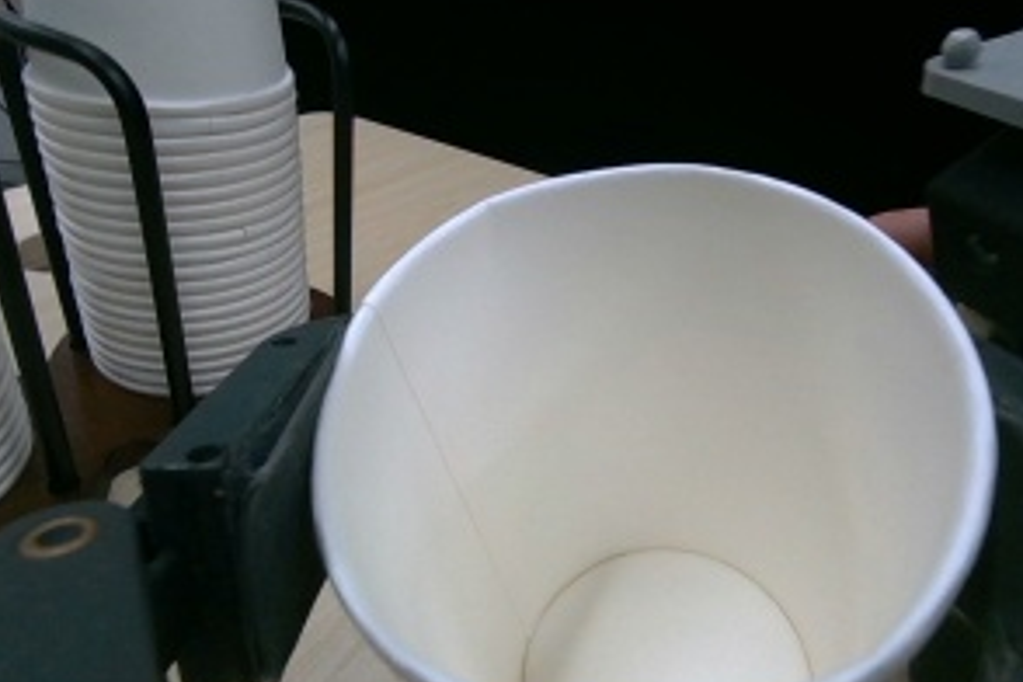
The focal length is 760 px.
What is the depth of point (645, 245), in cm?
9.8
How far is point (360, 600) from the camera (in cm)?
6.5
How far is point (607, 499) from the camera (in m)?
0.135
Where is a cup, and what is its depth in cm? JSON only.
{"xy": [655, 454], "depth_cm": 12.7}
